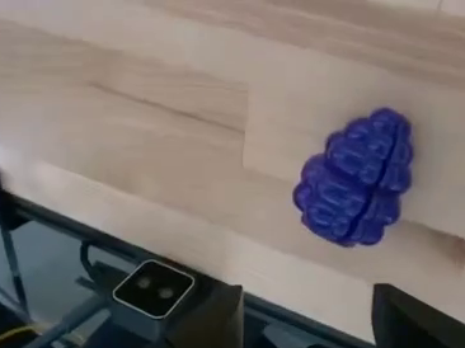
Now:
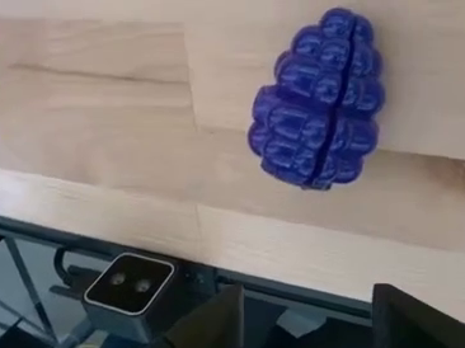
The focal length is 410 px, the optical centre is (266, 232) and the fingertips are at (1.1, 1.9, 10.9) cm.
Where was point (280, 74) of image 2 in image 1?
[331, 151]
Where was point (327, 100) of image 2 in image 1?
[367, 181]
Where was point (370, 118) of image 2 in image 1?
[397, 197]
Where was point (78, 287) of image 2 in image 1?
[101, 282]
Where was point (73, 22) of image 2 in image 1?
[151, 61]
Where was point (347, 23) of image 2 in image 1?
[392, 123]
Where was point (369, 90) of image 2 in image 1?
[401, 177]
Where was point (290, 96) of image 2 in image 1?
[337, 171]
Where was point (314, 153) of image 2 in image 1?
[349, 220]
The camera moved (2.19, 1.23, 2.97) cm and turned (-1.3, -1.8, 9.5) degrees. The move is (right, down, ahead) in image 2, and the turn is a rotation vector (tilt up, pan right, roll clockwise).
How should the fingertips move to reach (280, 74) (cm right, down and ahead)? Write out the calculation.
Same point in image 1: (331, 151)
Lens distortion: small
Without the rotation = (331, 151) rotated by (1.3, 1.8, -9.5) degrees = (329, 130)
Shift in y = 130 - 74 = 56 px
Pixels from centre = 130 - 232 = -102 px
Depth = (focal length * move down - pixels from centre * move ahead) / shift = (410 * 1.23 - (-102) * 2.97) / 56 = (504.3 - (-302.94)) / 56 = 807.24 / 56 = 14.4 cm
Right of the camera = (x - centre x) * depth / focal length = (280 - 266) * 14.4 / 410 = 0.5 cm
Down from the camera = (y - centre y) * depth / focal length = (74 - 232) * 14.4 / 410 = -5.5 cm
From the fingertips = (right, down, depth) - fingertips = (0.5, -5.5, 14.4) - (1.1, 1.9, 10.9) = (-0.6, -7.4, 3.5) cm
Would the fingertips close on that exact spot? no
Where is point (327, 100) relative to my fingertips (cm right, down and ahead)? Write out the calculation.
Same point in image 1: (367, 181)
Lens distortion: small
Without the rotation = (367, 181) rotated by (1.3, 1.8, -9.5) degrees = (370, 154)
Shift in y = 154 - 100 = 54 px
Pixels from centre = 154 - 232 = -78 px
Depth = (focal length * move down - pixels from centre * move ahead) / shift = (410 * 1.23 - (-78) * 2.97) / 54 = (504.3 - (-231.66)) / 54 = 735.96 / 54 = 13.6 cm
Right of the camera = (x - centre x) * depth / focal length = (327 - 266) * 13.6 / 410 = 2.0 cm
Down from the camera = (y - centre y) * depth / focal length = (100 - 232) * 13.6 / 410 = -4.4 cm
From the fingertips = (right, down, depth) - fingertips = (2.0, -4.4, 13.6) - (1.1, 1.9, 10.9) = (0.9, -6.3, 2.7) cm
Would the fingertips close on that exact spot? no
